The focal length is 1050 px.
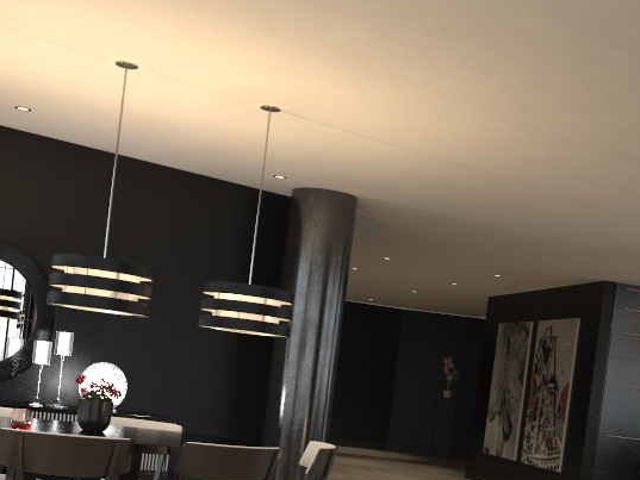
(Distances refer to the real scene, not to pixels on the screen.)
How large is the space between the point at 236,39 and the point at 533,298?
955 cm

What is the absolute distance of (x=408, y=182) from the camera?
8024mm

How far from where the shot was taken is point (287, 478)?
843 cm

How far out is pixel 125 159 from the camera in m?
8.47

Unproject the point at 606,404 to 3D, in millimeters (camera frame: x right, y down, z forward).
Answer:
(3314, 1878, 11914)

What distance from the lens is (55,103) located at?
277 inches

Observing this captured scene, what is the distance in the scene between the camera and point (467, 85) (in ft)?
17.7

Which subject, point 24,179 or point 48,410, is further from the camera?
point 24,179

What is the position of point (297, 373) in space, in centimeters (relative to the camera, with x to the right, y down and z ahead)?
(-19, 108, 854)

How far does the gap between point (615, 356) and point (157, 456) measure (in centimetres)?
625

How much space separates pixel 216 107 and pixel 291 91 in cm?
76

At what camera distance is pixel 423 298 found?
683 inches

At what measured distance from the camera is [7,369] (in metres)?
7.83

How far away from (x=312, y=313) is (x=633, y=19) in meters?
4.77

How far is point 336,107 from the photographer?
6178mm

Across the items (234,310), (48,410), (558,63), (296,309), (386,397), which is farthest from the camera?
(386,397)

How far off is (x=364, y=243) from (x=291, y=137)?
4.70 metres

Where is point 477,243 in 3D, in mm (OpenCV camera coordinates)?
(1573, 35, 10587)

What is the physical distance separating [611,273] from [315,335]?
14.2 ft

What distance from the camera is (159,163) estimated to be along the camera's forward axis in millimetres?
8622

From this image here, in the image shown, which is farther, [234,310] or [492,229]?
[492,229]

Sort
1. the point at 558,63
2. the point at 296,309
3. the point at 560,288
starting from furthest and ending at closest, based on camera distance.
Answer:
the point at 560,288 > the point at 296,309 > the point at 558,63
